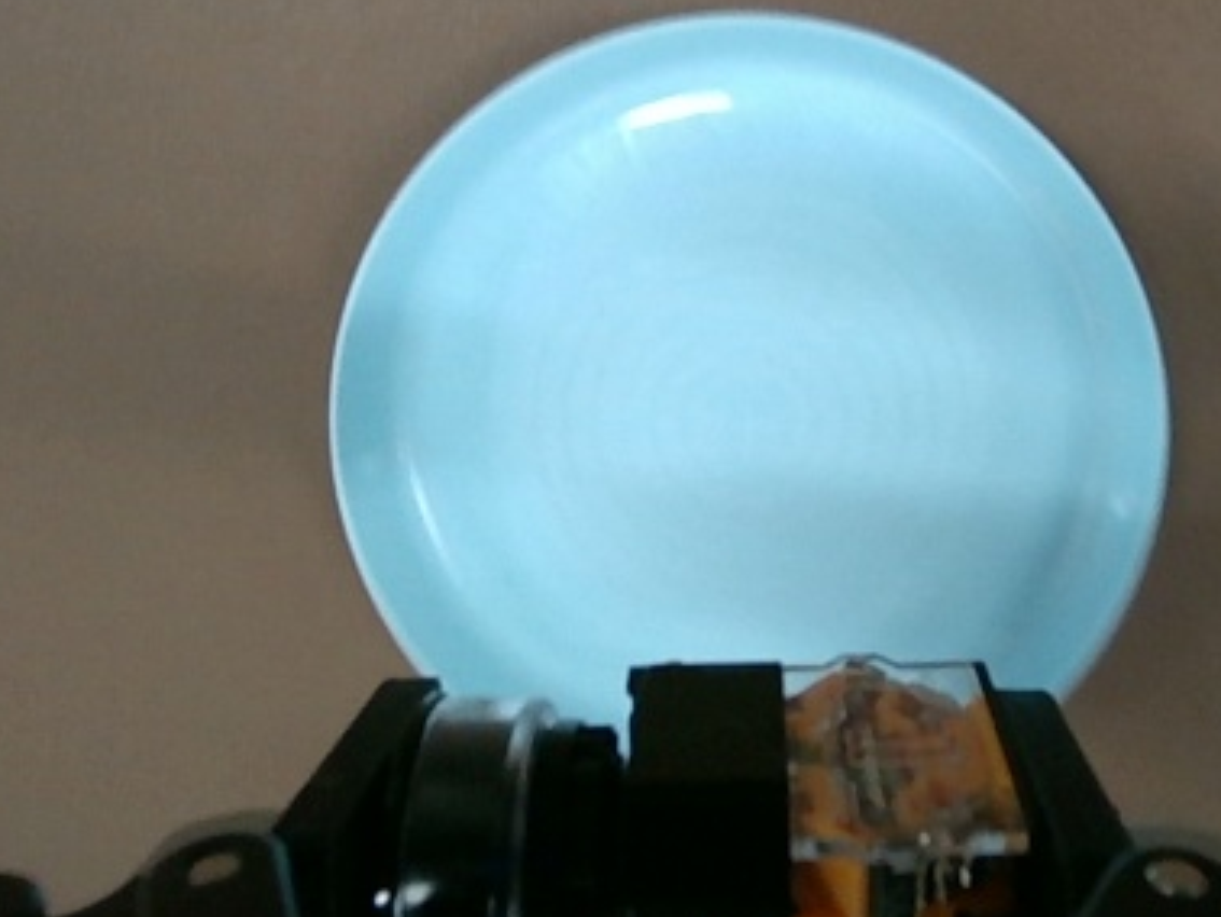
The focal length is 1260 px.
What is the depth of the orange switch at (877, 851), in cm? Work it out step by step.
Actual size ≈ 2.3 cm
Edge pixels: (792, 824), (1010, 893)
Size in pixels = √((1010 − 792)² + (893 − 824)²) = 229 px
Depth = focal length × actual size ÷ size in pixels = 1260 × 2.3 ÷ 229 = 12.7 cm
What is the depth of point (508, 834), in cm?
12.3
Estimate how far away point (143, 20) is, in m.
0.283
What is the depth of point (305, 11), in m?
0.282
